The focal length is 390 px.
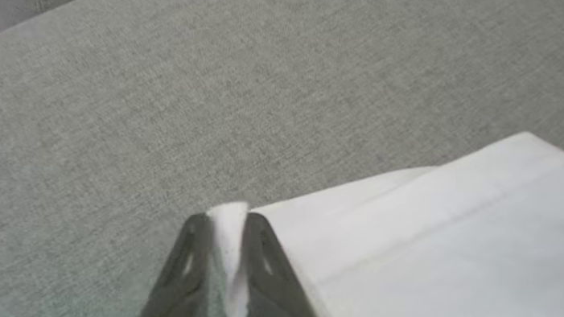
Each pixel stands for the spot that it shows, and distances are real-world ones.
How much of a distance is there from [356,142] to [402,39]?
5.4 centimetres

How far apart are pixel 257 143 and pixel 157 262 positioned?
0.175ft

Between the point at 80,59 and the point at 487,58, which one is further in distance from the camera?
the point at 487,58

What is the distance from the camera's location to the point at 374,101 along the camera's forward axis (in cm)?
15.4

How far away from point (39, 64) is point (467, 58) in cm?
17.1

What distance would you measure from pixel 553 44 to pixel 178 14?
0.159m

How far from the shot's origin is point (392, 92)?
0.517 feet

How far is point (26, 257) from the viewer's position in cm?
10.9

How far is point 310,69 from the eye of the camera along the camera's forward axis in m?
0.157

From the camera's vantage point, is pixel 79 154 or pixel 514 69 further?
pixel 514 69

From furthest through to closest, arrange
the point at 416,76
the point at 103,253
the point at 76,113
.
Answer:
1. the point at 416,76
2. the point at 76,113
3. the point at 103,253

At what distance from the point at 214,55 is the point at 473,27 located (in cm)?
10.9

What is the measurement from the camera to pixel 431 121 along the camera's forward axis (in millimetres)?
154

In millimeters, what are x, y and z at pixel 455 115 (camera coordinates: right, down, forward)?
(64, -16, 158)

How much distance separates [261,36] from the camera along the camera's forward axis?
6.40 inches

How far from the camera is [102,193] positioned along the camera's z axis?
122 millimetres

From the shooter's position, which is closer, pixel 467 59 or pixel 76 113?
pixel 76 113

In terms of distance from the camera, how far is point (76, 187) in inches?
4.80

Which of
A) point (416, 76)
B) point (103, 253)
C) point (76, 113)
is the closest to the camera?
point (103, 253)

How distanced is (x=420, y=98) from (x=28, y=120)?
14.5cm

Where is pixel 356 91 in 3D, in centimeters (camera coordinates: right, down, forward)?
(2.7, -2.5, 15.6)

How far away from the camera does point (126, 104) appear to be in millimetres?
140

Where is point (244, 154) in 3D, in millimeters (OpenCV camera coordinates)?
(-13, -2, 137)
